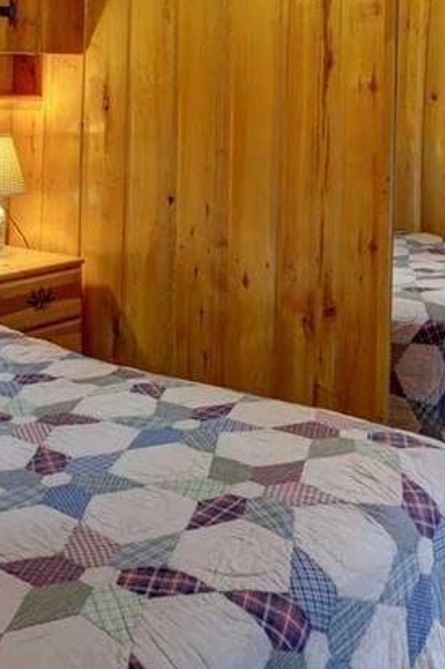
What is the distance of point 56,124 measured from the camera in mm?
3601

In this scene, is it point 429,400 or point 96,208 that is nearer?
point 429,400

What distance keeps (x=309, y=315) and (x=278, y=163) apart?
460mm

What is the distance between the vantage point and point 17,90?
3624mm

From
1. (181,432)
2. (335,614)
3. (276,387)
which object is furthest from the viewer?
(276,387)

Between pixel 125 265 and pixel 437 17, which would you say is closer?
pixel 437 17

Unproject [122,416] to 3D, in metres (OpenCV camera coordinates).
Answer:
(-0.21, 0.17, 2.17)

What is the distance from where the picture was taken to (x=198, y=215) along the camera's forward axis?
3.24 metres

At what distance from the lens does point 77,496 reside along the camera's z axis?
5.78 feet

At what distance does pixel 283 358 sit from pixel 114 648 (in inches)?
71.4

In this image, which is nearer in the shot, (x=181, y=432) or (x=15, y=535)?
(x=15, y=535)

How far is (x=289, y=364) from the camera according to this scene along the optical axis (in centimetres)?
307

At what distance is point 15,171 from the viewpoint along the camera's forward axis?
3.36 meters

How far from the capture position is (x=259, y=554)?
1571 millimetres

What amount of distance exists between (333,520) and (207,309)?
1636 millimetres

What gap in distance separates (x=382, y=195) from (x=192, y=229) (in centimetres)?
73

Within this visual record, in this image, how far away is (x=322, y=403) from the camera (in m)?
2.99

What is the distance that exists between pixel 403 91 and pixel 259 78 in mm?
503

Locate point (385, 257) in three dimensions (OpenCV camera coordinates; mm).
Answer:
(445, -211, 2794)

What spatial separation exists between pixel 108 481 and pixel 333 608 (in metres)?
0.49

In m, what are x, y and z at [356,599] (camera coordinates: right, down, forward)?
(0.20, 0.39, 1.56)

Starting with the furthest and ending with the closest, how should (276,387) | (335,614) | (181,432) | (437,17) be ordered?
(276,387), (437,17), (181,432), (335,614)

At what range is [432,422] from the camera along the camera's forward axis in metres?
2.77
